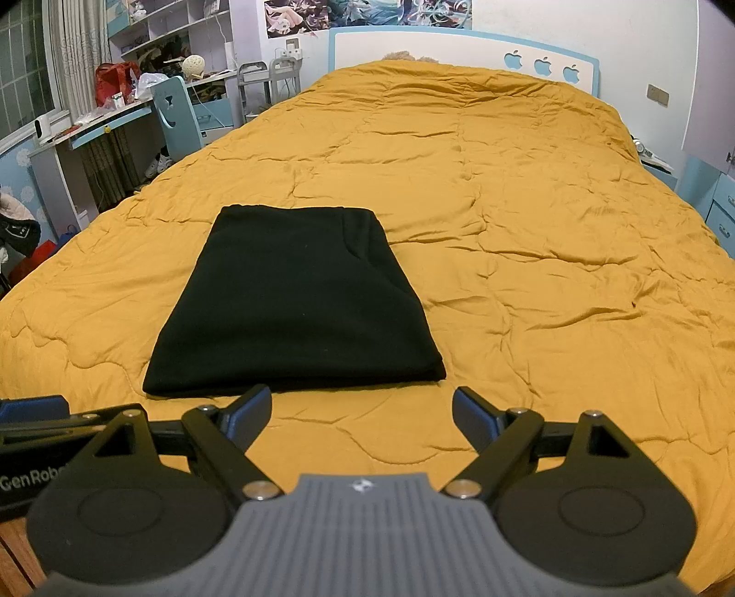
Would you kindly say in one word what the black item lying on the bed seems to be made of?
Fabric
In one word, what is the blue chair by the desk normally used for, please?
Sitting
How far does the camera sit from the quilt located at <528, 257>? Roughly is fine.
The range from the camera to the quilt located at <528, 257> is 476 millimeters.
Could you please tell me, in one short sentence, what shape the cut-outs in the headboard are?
They are shaped like apples.
